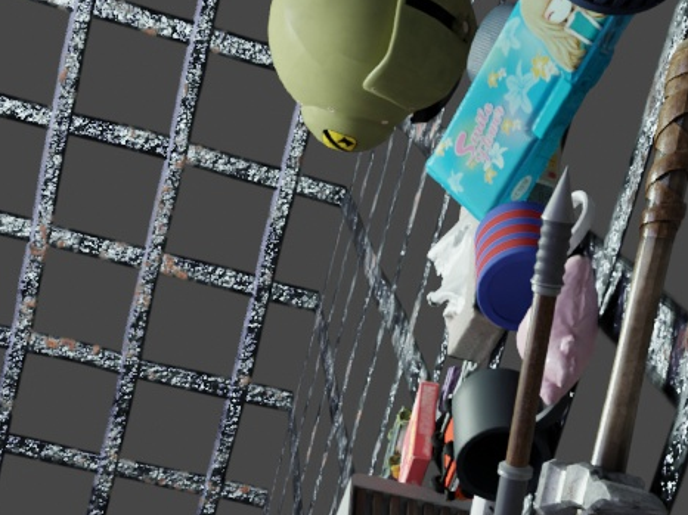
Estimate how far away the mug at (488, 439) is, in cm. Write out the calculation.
Endpoints: (488, 367), (488, 502)
Actual size ≈ 10.2 cm
Size in pixels = 502 - 367 = 135 px
Focal length ≈ 1350 px
Distance from the camera = focal length * actual size / size in pixels = 1350 * 10.2 / 135 = 102.0 cm
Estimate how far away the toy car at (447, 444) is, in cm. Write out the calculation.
Endpoints: (450, 403), (464, 499)
Actual size ≈ 8.5 cm
Size in pixels = sqrt((464 - 450)^2 + (499 - 403)^2) = 97 px
Distance from the camera = focal length * actual size / size in pixels = 1350 * 8.5 / 97 = 118.3 cm
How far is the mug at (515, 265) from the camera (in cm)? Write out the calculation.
Endpoints: (584, 191), (487, 320)
Actual size ≈ 12.7 cm
Size in pixels = sqrt((584 - 487)^2 + (320 - 191)^2) = 161 px
Distance from the camera = focal length * actual size / size in pixels = 1350 * 12.7 / 161 = 106.5 cm
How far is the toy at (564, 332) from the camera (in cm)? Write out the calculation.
Endpoints: (592, 263), (540, 395)
Actual size ≈ 10.1 cm
Size in pixels = sqrt((592 - 540)^2 + (395 - 263)^2) = 142 px
Distance from the camera = focal length * actual size / size in pixels = 1350 * 10.1 / 142 = 96.0 cm
